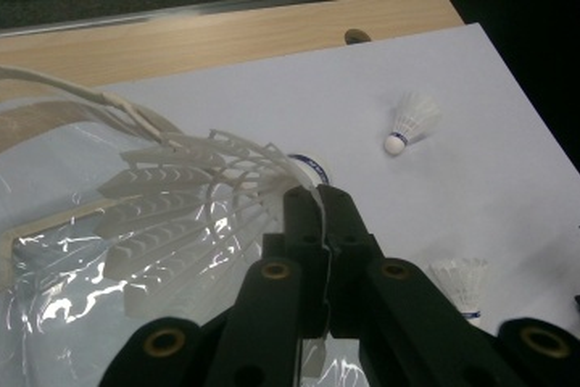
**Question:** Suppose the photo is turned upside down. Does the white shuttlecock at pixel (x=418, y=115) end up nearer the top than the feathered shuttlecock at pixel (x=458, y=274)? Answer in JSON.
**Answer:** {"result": "no"}

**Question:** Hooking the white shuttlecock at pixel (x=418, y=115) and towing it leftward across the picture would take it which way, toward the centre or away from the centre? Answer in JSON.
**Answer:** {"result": "toward the centre"}

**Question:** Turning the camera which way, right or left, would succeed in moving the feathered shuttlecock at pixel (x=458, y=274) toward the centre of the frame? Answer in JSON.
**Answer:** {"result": "right"}

